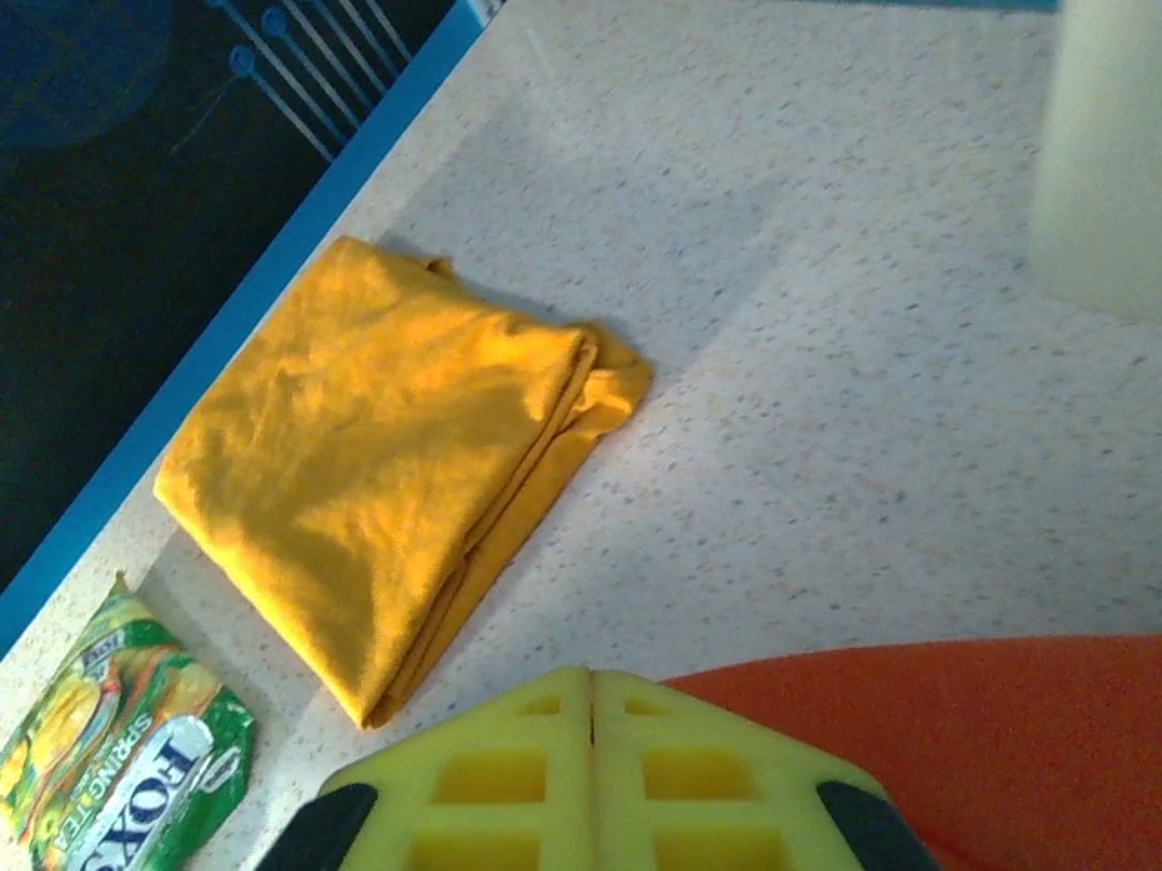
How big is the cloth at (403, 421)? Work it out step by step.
Physical span ≈ 19.9 cm
Edges: (257, 609), (494, 306)
Span in pixels = √((494 − 257)² + (609 − 306)²) = 385 px
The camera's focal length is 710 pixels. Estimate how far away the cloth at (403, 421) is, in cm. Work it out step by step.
Depth = focal length × physical span ÷ span in pixels = 710 × 19.9 ÷ 385 = 36.7 cm
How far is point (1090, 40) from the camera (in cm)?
19.9
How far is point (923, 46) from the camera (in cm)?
37.8
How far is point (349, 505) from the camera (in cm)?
36.1
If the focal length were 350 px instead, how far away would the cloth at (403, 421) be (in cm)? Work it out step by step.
Depth = focal length × physical span ÷ span in pixels = 350 × 19.9 ÷ 385 = 18.1 cm
